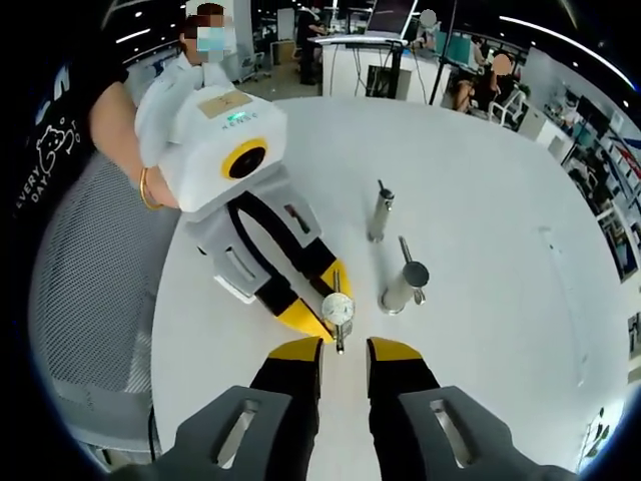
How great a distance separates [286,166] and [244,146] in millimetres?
213

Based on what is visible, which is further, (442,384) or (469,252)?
(469,252)

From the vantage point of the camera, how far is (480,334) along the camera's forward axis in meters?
0.163

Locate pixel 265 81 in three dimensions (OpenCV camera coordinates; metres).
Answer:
(-1.179, -2.845, 2.763)

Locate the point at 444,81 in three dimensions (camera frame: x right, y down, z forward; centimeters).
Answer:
(102.6, -151.3, 133.1)

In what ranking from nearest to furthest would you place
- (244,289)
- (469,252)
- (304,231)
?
(244,289) < (304,231) < (469,252)

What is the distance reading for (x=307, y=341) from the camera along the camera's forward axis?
10.4 centimetres

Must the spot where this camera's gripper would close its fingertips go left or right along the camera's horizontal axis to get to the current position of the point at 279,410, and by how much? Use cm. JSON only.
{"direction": "left", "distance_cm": 2.0}

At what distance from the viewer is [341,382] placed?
14.7 cm

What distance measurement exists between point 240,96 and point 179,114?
0.103 ft

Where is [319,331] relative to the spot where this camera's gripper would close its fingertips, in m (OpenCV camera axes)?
(-0.014, -0.001, 0.016)

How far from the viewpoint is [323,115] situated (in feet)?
1.234

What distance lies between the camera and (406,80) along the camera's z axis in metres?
1.482

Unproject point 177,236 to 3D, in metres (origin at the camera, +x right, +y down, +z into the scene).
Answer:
(-0.198, -0.010, 0.217)

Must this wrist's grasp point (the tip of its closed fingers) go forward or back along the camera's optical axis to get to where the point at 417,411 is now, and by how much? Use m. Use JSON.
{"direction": "back", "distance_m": 0.082}

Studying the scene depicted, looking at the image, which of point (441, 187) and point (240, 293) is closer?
point (240, 293)

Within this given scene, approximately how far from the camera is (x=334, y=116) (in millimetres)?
373

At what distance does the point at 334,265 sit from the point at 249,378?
12.2 centimetres

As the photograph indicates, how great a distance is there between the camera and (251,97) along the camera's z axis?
0.079m

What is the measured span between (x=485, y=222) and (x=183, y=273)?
0.382 m

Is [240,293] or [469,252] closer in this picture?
[240,293]

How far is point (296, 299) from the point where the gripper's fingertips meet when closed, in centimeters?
4.0

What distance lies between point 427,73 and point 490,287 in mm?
2055

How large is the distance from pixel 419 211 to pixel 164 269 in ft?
1.036

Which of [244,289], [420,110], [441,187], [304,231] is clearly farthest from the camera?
[420,110]

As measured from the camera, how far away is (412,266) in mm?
133

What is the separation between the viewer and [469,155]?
326mm
